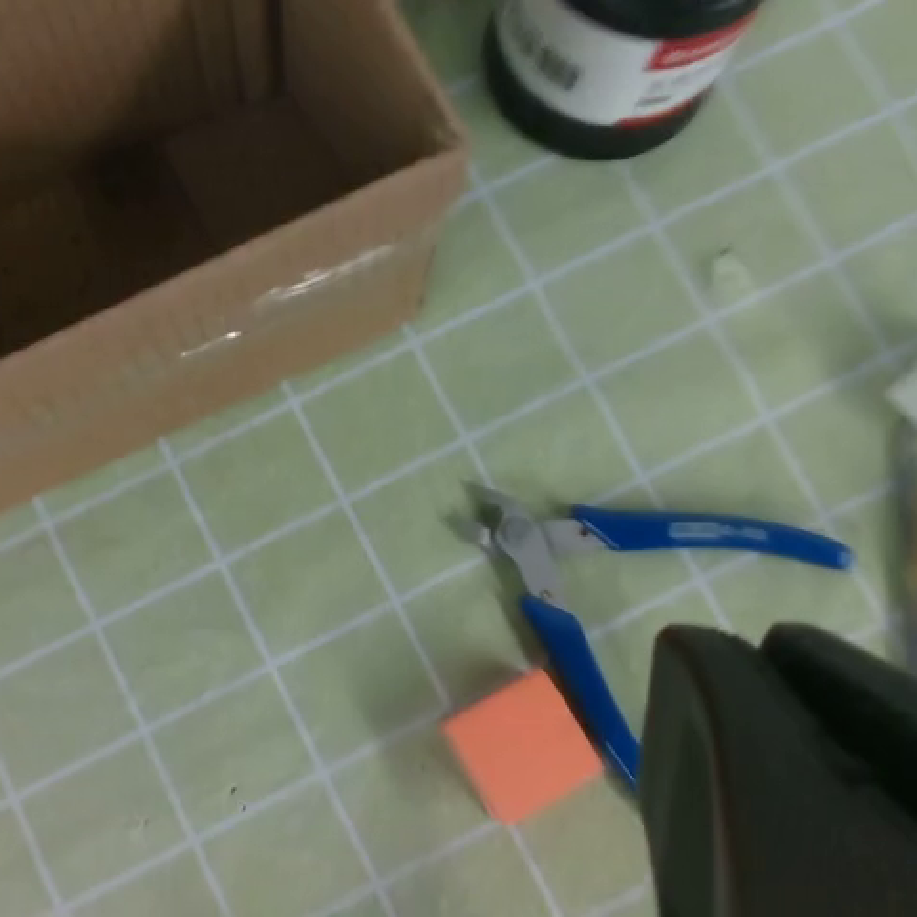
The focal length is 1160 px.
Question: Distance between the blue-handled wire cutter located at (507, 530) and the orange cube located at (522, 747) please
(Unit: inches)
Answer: about 3.1 inches

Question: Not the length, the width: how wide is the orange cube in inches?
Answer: about 1.4 inches

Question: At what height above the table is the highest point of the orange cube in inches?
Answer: about 1.3 inches

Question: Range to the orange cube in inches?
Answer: about 14.0 inches

